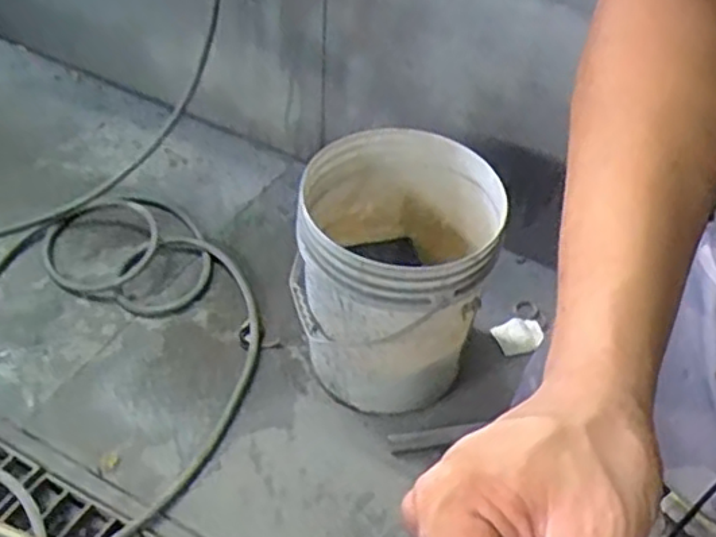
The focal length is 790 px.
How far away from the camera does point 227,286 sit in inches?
53.74

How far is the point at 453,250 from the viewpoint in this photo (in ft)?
4.389

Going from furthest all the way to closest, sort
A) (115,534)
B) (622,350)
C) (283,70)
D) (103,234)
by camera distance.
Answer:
1. (283,70)
2. (103,234)
3. (115,534)
4. (622,350)

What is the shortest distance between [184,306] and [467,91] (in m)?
0.622

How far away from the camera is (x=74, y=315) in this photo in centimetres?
129.9

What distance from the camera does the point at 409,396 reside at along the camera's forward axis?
125.4 centimetres

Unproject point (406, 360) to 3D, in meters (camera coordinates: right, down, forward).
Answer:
(0.073, 0.139, 1.176)

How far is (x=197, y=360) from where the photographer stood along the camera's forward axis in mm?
1287

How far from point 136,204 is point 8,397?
401 millimetres

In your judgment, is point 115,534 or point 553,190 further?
point 553,190

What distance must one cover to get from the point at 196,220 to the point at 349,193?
36.9 centimetres

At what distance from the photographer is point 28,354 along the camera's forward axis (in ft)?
4.085

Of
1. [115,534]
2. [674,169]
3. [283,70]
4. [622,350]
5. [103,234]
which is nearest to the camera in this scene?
[622,350]

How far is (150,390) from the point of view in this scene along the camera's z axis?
1.247 metres

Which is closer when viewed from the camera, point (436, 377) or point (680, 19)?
point (680, 19)

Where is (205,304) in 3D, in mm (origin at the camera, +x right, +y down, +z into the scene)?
(-256, 60, 1337)

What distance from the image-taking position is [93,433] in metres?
1.168

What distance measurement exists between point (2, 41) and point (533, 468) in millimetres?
1307

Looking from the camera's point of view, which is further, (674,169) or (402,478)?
(402,478)

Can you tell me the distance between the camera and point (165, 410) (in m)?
1.229

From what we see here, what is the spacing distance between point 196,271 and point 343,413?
37.6 cm

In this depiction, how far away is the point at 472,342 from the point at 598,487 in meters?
1.150

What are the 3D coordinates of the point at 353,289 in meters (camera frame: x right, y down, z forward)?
(-0.005, 0.028, 1.049)
